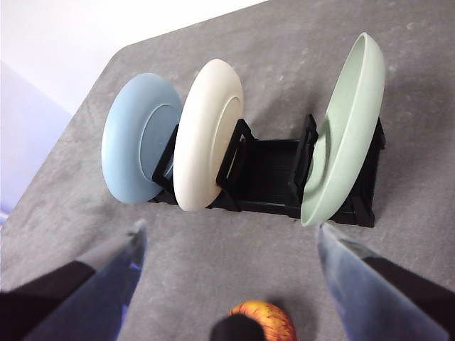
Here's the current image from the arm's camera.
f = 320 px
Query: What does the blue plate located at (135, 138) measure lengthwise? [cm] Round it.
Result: 18
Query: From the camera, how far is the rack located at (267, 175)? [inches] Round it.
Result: 18
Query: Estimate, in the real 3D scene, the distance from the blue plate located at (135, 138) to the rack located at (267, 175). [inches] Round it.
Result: 7
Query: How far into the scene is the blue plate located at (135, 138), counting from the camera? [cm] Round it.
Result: 42
